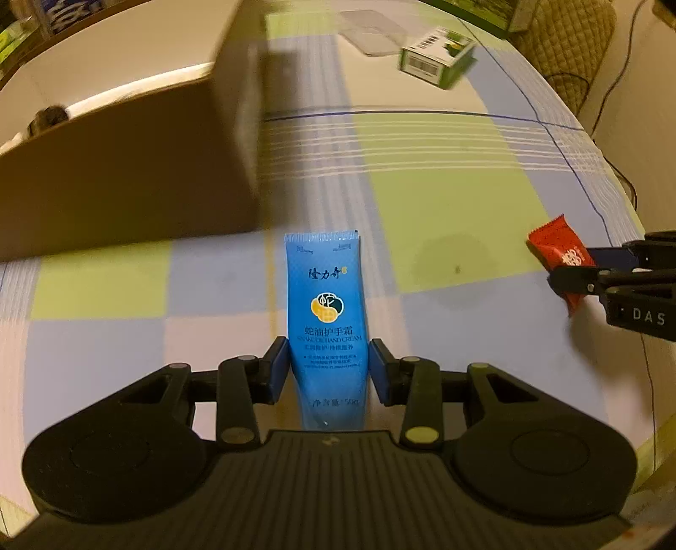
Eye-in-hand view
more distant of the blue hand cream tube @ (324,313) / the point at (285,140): point at (285,140)
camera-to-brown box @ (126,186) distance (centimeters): 14.1
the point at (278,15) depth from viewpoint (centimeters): 35.8
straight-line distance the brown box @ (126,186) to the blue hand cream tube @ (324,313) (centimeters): 12.7
